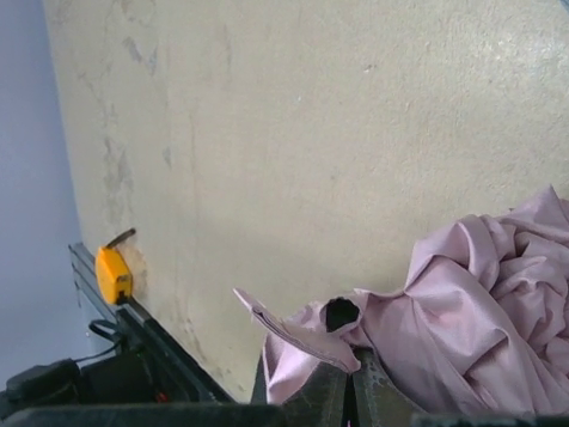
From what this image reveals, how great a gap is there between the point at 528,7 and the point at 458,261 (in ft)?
0.29

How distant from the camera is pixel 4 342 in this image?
2.491ft

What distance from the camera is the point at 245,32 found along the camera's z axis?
0.29 meters

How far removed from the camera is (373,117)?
21.9cm

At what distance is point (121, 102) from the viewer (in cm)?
49.1

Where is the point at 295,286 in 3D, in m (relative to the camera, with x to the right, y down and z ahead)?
(0.008, 0.042, 0.301)

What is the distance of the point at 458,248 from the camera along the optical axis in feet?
0.40

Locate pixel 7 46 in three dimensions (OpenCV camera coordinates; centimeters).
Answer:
(-32.7, -20.0, 67.2)

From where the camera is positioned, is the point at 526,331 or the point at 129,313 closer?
the point at 526,331

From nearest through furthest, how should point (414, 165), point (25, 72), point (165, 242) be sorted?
point (414, 165) < point (165, 242) < point (25, 72)

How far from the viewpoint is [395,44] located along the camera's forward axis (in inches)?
7.93

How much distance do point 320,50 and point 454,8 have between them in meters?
0.08

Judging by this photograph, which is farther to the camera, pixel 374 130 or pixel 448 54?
pixel 374 130

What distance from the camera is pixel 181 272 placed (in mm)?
456

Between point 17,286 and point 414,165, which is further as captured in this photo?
point 17,286

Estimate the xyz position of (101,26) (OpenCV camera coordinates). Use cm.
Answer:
(-16.3, -16.9, 49.8)

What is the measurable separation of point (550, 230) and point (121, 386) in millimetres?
478

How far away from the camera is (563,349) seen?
0.11 meters

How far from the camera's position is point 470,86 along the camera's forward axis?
175 millimetres

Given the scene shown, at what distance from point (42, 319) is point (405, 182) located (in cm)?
70.7

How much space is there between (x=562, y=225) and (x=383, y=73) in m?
0.11

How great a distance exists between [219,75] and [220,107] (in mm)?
19

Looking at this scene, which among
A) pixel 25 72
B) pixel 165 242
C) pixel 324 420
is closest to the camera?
pixel 324 420
